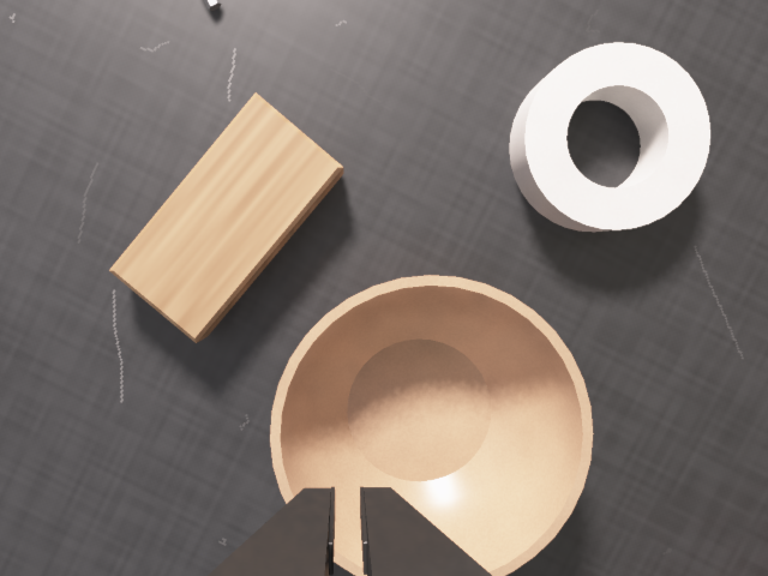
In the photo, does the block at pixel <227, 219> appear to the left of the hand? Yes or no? Yes.
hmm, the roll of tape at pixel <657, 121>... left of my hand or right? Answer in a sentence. Measured against the claw, the roll of tape at pixel <657, 121> lies right.
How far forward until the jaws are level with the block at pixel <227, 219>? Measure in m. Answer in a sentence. The approach depth from the fingertips to the block at pixel <227, 219> is about 0.066m.
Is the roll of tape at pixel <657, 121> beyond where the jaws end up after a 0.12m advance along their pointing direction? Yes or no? No.
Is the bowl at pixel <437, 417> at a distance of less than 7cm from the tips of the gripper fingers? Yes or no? No.
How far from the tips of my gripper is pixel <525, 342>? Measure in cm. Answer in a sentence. The straight-line distance between the gripper tips and pixel <525, 342> is 8.8cm.
